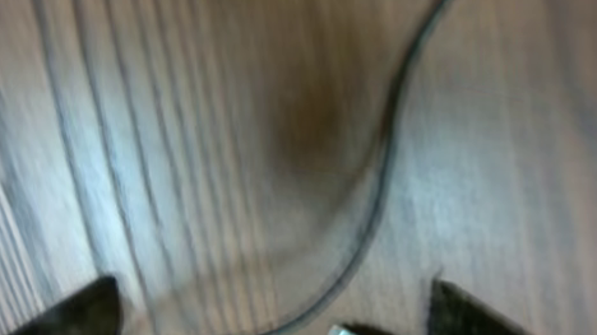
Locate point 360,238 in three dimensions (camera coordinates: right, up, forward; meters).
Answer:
(0.023, -0.026, 0.155)

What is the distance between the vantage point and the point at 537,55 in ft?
0.45

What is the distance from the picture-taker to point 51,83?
0.14 metres

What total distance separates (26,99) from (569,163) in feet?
0.63

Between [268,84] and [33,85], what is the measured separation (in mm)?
83

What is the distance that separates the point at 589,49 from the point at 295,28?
0.10 m

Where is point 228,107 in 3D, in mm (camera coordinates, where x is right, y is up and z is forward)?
(-24, 21, 141)

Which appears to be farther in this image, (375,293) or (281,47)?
(375,293)

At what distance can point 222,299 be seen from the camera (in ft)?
0.54

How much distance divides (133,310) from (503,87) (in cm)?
16.1

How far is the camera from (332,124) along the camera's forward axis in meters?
0.14

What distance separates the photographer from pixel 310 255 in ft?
0.52

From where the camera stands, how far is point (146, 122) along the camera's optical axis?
0.470ft

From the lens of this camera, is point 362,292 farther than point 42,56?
Yes

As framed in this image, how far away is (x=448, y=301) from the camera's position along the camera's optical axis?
8.8cm

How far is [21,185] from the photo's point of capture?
0.494 ft

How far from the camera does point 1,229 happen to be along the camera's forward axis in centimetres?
15.6

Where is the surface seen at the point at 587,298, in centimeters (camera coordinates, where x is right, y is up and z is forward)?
(10.9, -4.9, 16.1)

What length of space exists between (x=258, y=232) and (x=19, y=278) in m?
0.10

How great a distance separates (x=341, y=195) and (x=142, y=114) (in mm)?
76
